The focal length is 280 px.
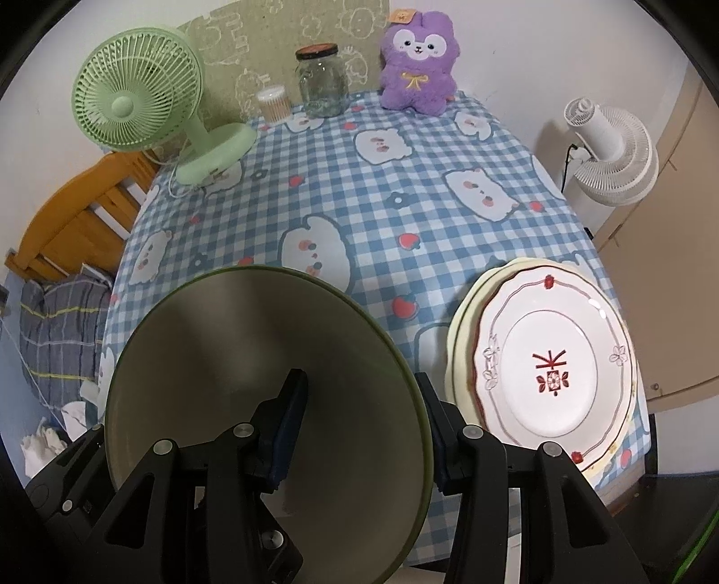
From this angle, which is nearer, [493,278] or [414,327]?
[493,278]

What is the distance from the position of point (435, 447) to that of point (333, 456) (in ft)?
0.184

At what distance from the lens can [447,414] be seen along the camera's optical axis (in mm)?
83

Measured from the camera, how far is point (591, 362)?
0.614 ft

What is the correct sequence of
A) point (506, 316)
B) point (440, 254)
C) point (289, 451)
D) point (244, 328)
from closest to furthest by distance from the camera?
point (289, 451)
point (244, 328)
point (506, 316)
point (440, 254)

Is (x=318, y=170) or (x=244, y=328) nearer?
(x=244, y=328)

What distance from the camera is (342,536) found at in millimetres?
80

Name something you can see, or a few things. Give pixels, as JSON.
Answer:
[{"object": "white floor fan", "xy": [611, 152]}, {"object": "purple plush toy", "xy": [415, 67]}, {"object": "dark lid", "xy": [317, 51]}, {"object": "pale green desk fan", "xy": [130, 107]}]

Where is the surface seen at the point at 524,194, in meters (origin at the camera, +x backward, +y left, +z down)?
(-0.304, -0.228, -0.155)

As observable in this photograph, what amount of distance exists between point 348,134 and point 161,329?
41.7 centimetres

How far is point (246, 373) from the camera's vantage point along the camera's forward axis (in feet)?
0.398

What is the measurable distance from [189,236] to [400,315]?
0.308 m

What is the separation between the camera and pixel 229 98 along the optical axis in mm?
393

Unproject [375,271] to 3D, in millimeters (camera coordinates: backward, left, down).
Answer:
(-277, -18, -37)

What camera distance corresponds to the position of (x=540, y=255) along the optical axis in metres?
0.266

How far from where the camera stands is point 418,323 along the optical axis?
0.820 feet

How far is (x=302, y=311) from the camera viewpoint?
9.9cm

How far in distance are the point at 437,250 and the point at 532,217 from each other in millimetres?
149
